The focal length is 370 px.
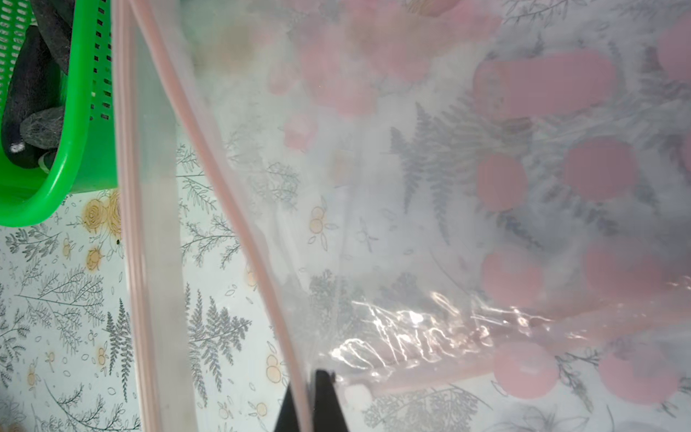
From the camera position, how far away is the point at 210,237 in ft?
0.892

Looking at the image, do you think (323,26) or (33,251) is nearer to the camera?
(323,26)

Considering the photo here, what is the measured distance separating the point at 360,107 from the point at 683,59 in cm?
15.0

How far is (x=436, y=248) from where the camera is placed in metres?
0.211

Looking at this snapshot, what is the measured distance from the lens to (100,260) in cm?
31.9

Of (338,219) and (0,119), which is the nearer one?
(338,219)

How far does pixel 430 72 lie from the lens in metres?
0.215

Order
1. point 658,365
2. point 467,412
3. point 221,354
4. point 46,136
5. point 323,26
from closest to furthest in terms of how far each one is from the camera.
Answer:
point 658,365 < point 467,412 < point 323,26 < point 221,354 < point 46,136

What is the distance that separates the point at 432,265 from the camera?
0.695ft

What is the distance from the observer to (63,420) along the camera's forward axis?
33.0cm

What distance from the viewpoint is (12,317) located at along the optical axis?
369mm

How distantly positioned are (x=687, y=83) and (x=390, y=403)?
0.665ft

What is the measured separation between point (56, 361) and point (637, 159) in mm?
466

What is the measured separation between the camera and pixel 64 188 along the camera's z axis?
0.677 feet

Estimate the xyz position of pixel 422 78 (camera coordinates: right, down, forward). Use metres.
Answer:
(0.044, -0.076, 0.216)

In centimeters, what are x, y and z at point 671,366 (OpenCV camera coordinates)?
(13.6, 5.8, 17.8)

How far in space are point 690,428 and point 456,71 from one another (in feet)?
0.587

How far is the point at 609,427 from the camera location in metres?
0.185

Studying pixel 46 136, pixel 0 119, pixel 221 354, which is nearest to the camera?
pixel 221 354

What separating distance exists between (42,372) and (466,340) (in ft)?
1.300

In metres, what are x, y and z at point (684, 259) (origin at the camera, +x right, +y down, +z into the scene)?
(0.143, 0.016, 0.176)

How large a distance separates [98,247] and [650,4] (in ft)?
1.358

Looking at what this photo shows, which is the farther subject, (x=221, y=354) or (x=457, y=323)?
(x=221, y=354)
